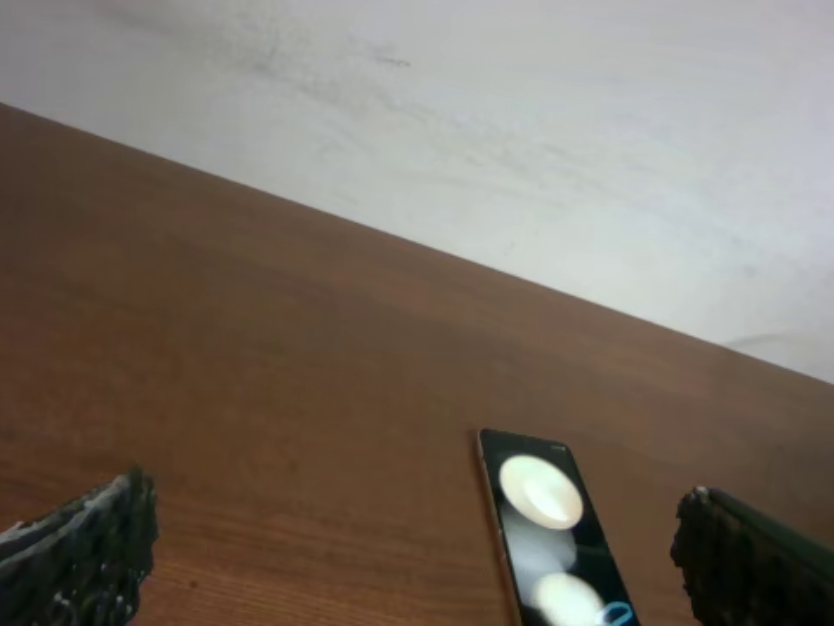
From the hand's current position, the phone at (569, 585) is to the right.
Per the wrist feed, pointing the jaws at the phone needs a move down.
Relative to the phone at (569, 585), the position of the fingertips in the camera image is higher.
